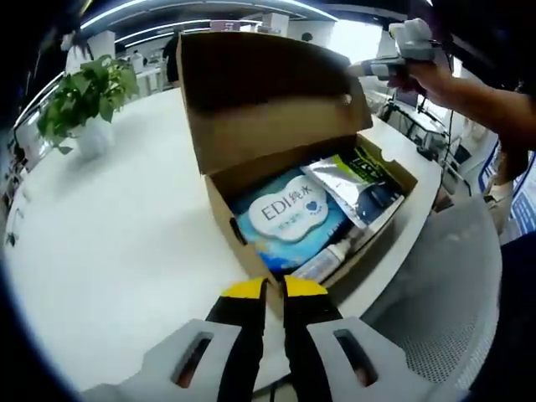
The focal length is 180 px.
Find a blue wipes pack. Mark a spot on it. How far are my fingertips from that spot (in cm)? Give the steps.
Where the fingertips would meet: pixel (270, 268), depth ≈ 12.4 cm
Blue wipes pack: pixel (289, 218), depth ≈ 21.6 cm
Ahead = object depth − fingertip depth = 21.6 − 12.4 = 9.2 cm
Right of the fingertips ≈ 2.1 cm
Down from the fingertips ≈ -2.8 cm
Straight-line distance = √(ahead² + right² + down²) = √(9.2² + 2.1² + (-2.8)²) = 9.8 cm
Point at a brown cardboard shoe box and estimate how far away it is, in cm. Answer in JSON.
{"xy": [272, 102], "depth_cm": 19.7}
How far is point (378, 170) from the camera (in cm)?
26.4
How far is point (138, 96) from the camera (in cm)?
183.5
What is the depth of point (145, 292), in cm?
15.8
